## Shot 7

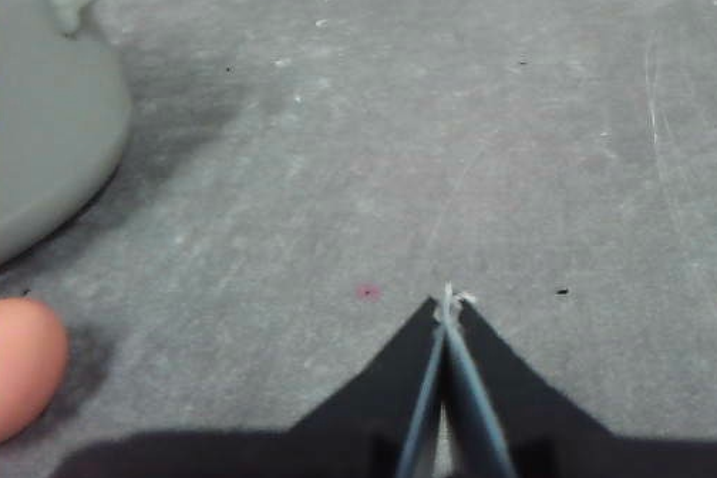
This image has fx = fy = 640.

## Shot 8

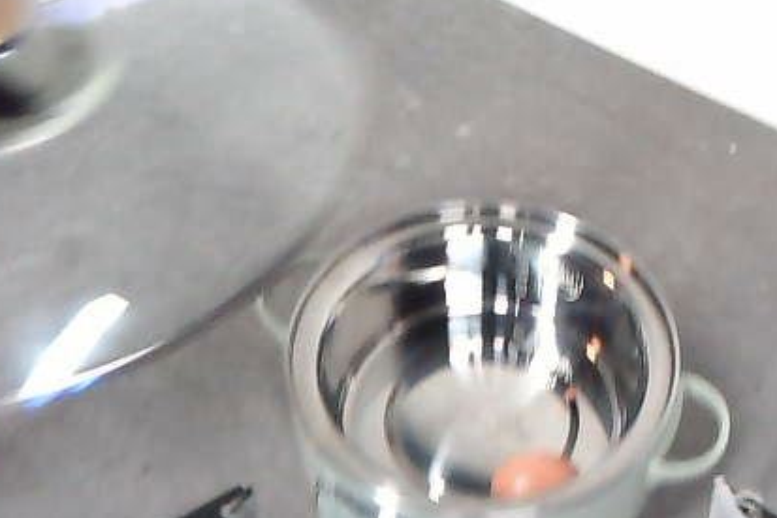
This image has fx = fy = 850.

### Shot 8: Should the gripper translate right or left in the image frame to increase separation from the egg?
Left

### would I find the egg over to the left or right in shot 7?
Left

